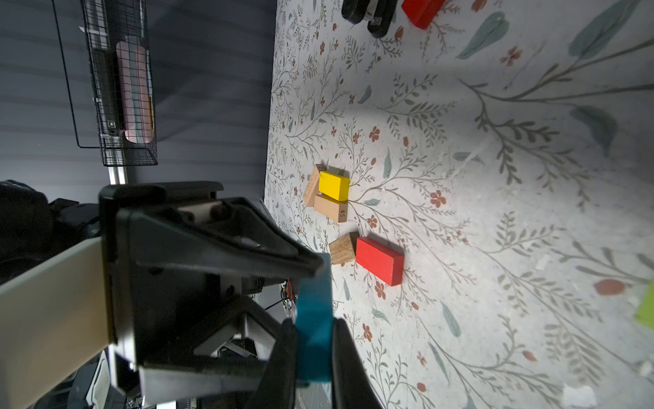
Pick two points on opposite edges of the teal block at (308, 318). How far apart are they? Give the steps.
True size ≈ 1.4 cm
Opposite edges: (295, 318), (332, 318)
Apparent size = 332 - 295 = 37 px
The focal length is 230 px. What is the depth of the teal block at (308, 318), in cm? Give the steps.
Distance from the camera = focal length × true size / apparent size = 230 × 1.4 / 37 = 8.7 cm
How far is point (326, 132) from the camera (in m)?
0.364
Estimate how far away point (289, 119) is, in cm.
51.2
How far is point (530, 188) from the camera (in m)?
0.142
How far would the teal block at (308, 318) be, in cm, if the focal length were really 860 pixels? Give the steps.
Distance from the camera = focal length × true size / apparent size = 860 × 1.4 / 37 = 32.5 cm
